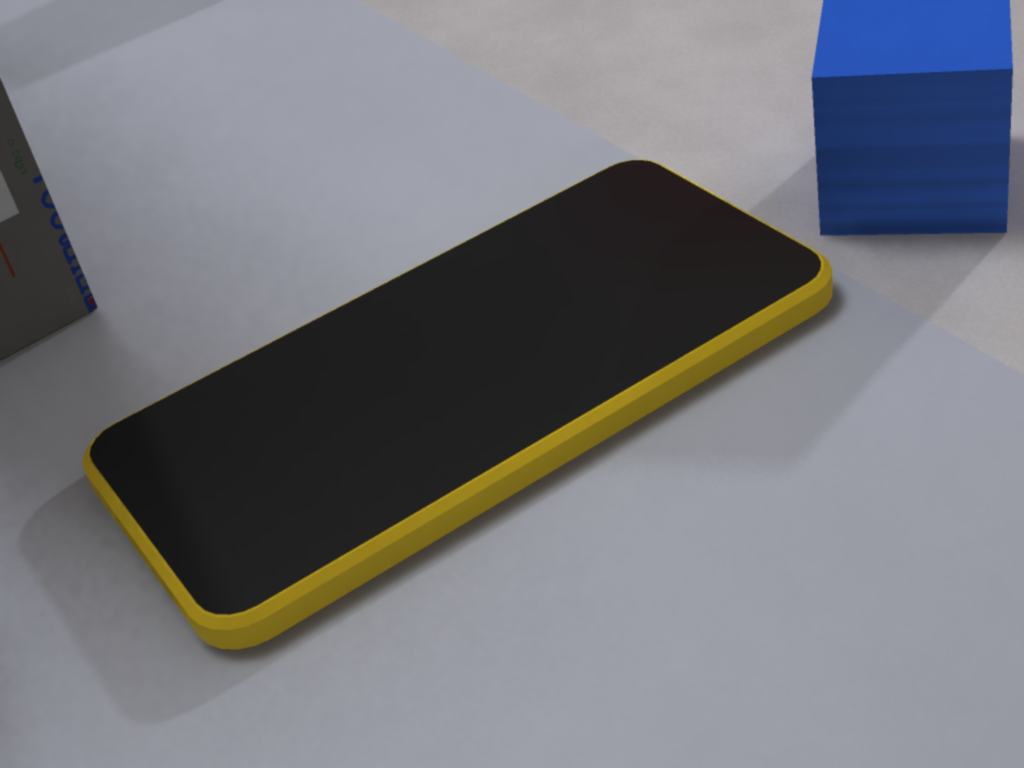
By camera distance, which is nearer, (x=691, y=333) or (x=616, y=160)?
(x=691, y=333)

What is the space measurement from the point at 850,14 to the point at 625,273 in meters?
0.073

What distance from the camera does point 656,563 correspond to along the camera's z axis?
0.261 metres

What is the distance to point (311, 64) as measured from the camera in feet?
1.419

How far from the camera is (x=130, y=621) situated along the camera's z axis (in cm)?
27.2

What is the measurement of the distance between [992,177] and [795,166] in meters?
0.053

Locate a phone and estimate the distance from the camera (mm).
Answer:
(442, 394), 293 mm

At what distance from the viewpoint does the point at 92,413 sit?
32.2 cm

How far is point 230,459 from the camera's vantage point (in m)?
0.289

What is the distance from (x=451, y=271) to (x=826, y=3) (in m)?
0.099

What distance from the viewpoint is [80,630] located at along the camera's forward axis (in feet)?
0.893

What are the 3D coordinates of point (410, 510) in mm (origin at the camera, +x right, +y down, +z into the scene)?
(-18, 22, 269)

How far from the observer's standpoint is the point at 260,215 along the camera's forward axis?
37.3 centimetres

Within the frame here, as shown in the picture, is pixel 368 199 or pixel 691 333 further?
pixel 368 199

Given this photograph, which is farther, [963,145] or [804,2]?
[804,2]

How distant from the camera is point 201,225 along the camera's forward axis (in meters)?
0.374

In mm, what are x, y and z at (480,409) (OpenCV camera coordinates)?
(-6, 5, 288)
